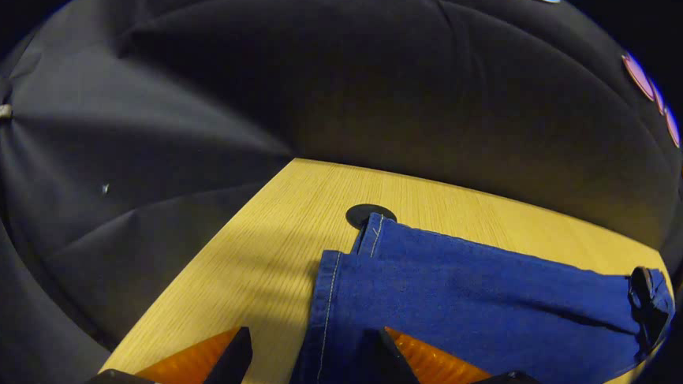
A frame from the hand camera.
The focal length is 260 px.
how much farther is point (365, 233) compared to the jeans seen at (483, 310)
[1] 80 millimetres
[2] 22 millimetres
[3] 34 millimetres
[4] 52 millimetres
Answer: 1
how much farther is point (498, 219) compared to the cuffs seen at (357, 293)
[1] 201 millimetres
[2] 522 millimetres
[3] 125 millimetres
[4] 324 millimetres
Answer: 3
Guess how far point (509, 212) is from the lens.
[1] 321 millimetres
[2] 203 millimetres
Answer: 1
Where along the depth axis is point (229, 169), counting from the camera?
[1] 238 millimetres
[2] 549 millimetres
[3] 361 millimetres
Answer: 3
how far between point (365, 233) and the jeans seen at (483, 310)
[1] 94 millimetres
[2] 205 millimetres
[3] 64 millimetres
[4] 139 millimetres
Answer: 4
Can you tell how far point (212, 140) is from the camera?
[1] 155 millimetres
[2] 326 millimetres
Answer: 2
